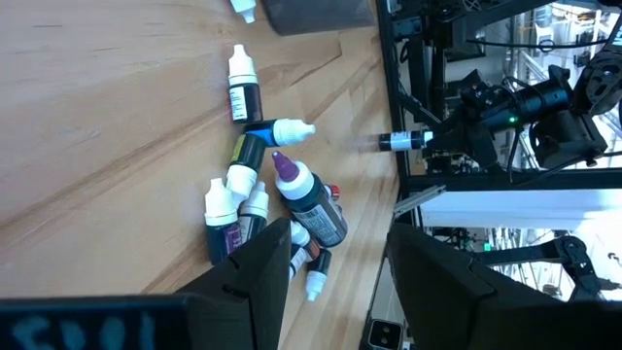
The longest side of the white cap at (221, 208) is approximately 2.2 centimeters.
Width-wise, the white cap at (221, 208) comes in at 1.3 centimeters.
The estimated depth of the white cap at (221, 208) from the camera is 14.5 centimeters.
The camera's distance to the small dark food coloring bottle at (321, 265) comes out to 23.5 centimeters.
